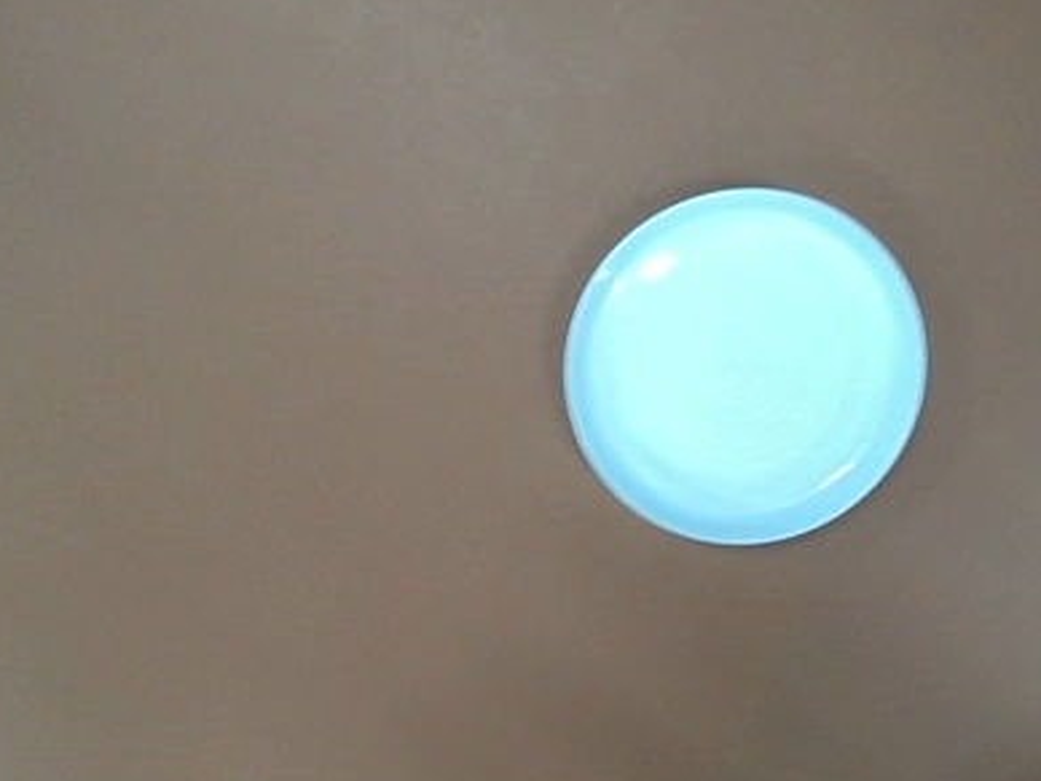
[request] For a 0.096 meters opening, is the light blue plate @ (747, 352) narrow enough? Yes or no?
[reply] No
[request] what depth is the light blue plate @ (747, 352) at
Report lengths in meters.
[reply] 0.556 meters, roughly.
